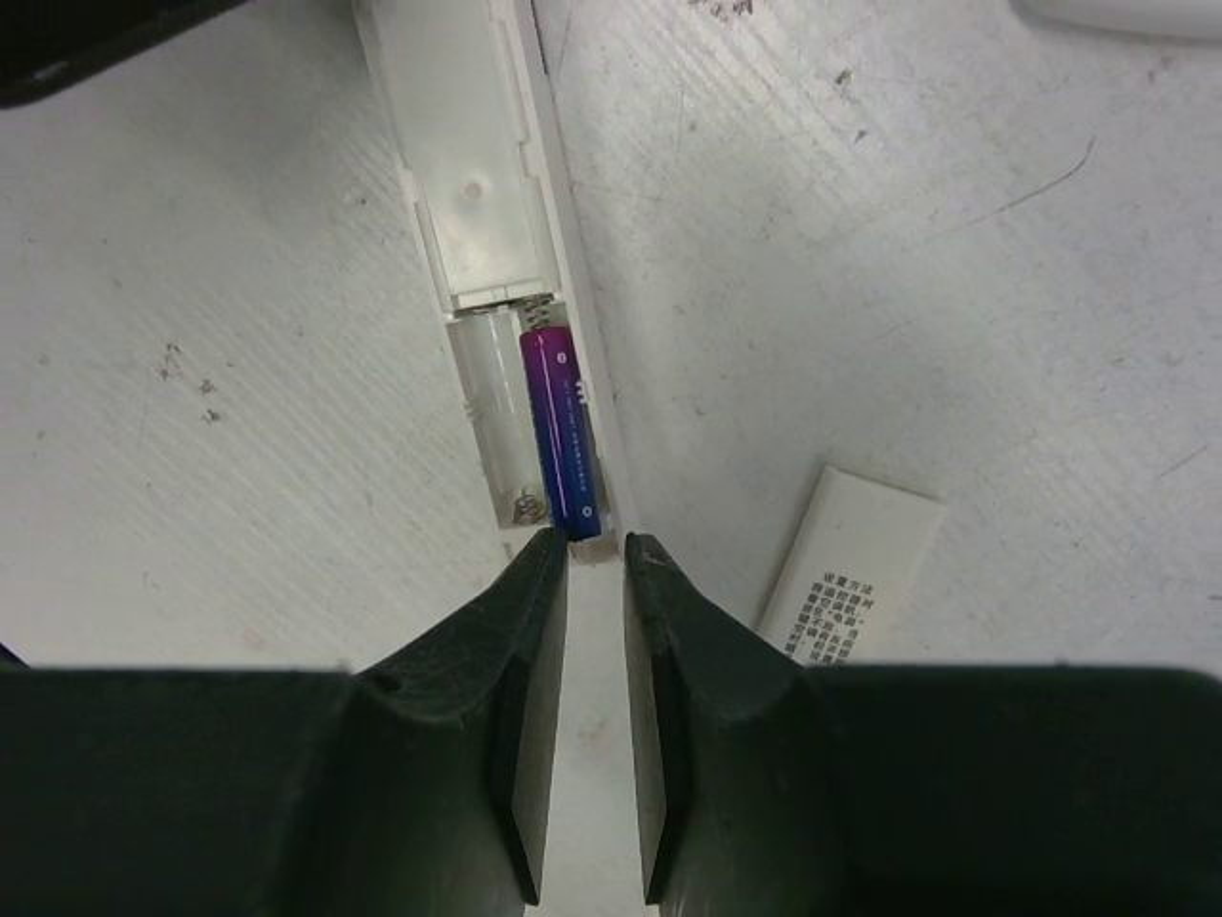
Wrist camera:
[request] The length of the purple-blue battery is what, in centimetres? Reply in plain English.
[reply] Best guess, 4.2cm.
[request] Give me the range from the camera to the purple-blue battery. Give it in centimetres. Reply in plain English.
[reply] Approximately 14.7cm.
